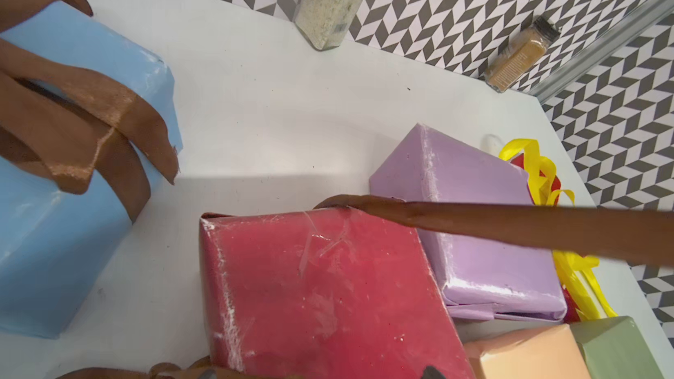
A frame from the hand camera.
Figure out whether the light blue box at column 17, row 211 lies left or right of the hand. left
Left or right: which way must the jaws travel to line up with the dark red paper-wrapped gift box at column 337, row 296? right
Project the fingertip-to-light blue box at column 17, row 211 vector onto the approach axis: how long is it in mm? Just the number. 28
